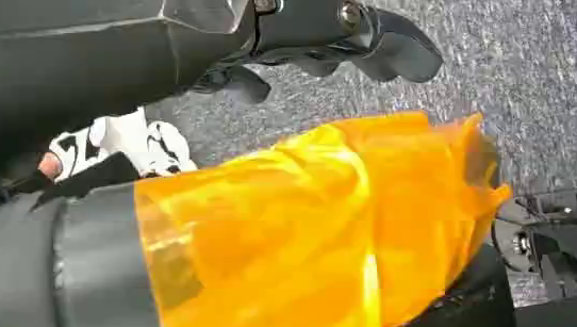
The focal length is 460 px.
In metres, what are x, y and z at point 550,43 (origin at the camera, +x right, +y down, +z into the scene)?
(0.297, -0.137, 0.499)

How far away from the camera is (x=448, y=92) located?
0.587 meters

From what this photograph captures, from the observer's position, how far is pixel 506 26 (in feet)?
1.745

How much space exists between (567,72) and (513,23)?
0.283 feet

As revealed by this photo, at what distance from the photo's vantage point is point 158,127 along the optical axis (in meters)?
1.043

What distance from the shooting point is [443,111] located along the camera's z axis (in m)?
0.593

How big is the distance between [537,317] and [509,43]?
0.461m

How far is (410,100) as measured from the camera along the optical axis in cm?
62.5

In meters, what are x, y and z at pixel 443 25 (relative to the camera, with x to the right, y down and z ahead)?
(0.201, -0.179, 0.585)

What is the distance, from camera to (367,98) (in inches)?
26.50

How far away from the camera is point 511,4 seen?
52.5 centimetres

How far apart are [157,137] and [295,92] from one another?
405mm

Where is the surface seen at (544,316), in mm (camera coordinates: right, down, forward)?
(92, 55, 154)

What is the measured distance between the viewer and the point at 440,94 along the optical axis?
59.5 centimetres

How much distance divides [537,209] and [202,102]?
648 mm

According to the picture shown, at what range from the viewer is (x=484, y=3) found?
54.7 cm
